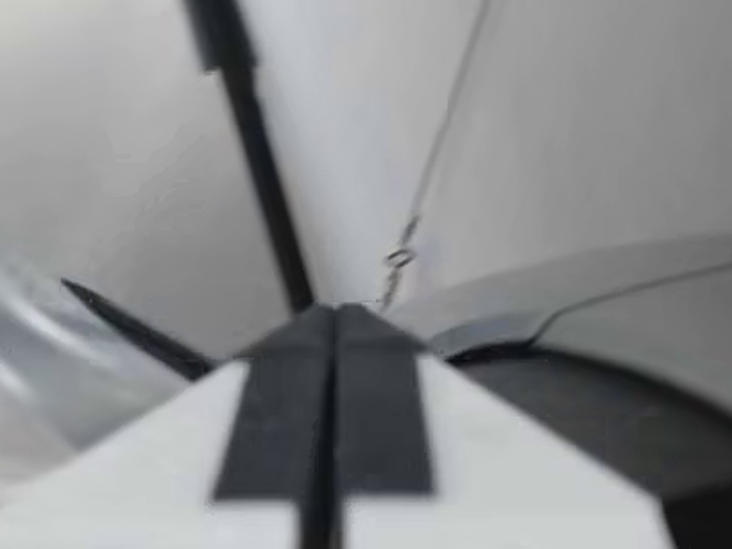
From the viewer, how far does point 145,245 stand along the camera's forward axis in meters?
0.87

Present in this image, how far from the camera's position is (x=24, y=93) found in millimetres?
828

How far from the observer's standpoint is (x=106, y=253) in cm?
87.4

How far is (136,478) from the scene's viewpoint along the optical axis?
0.08 metres

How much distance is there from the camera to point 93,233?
0.87 m

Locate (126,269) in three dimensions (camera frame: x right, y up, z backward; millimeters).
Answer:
(-186, 4, -878)

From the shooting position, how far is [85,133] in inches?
33.06

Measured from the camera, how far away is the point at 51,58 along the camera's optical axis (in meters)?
0.82

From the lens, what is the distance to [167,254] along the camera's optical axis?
2.871 ft

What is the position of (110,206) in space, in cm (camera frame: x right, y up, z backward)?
(-19.4, 5.2, -86.1)

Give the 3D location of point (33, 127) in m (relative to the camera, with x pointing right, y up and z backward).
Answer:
(-0.245, 0.108, -0.838)

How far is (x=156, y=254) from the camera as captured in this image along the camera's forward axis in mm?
875
